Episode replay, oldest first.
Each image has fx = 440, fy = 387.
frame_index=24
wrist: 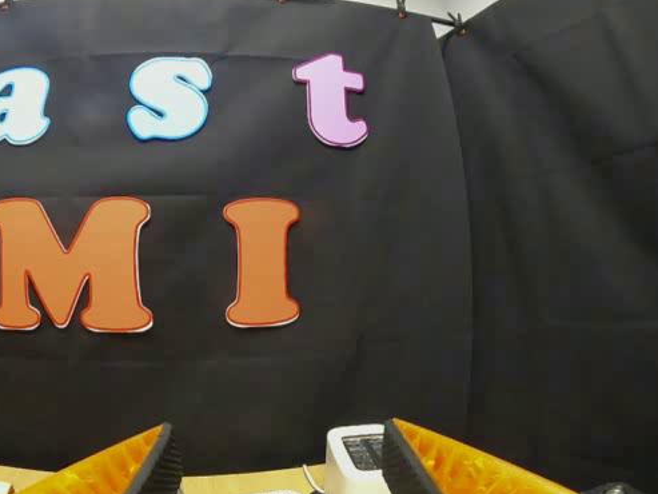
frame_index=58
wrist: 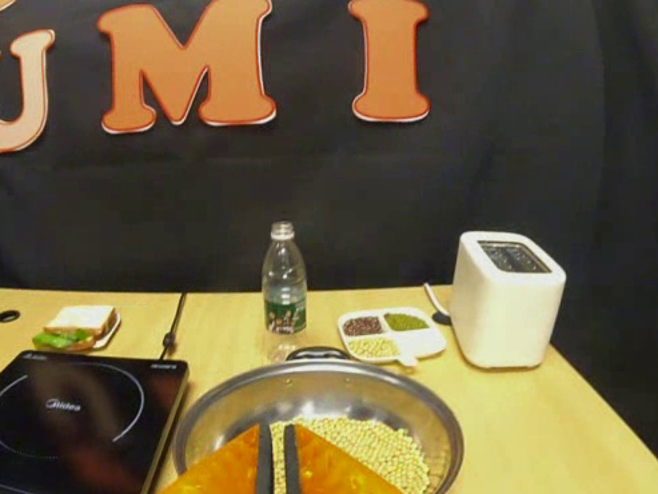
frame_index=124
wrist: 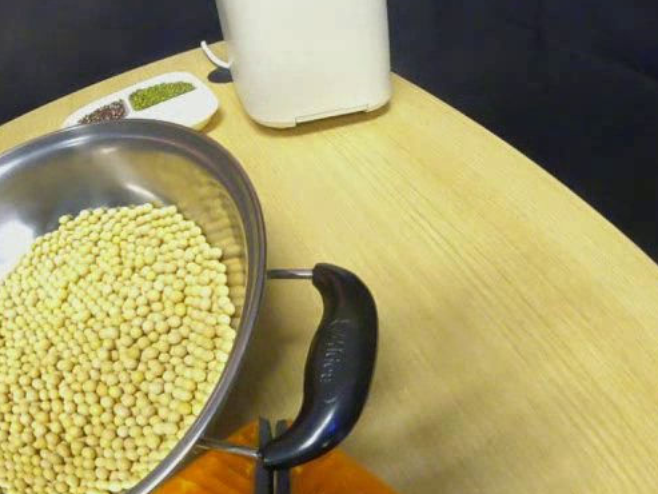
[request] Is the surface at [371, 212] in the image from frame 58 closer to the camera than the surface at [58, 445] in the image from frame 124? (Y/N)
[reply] N
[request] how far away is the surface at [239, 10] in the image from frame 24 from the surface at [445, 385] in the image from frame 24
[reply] about 1164 millimeters
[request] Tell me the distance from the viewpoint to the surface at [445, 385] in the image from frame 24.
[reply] about 947 millimeters
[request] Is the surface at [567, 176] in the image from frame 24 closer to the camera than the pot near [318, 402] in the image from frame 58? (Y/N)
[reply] N
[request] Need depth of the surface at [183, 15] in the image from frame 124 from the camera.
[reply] about 513 millimeters
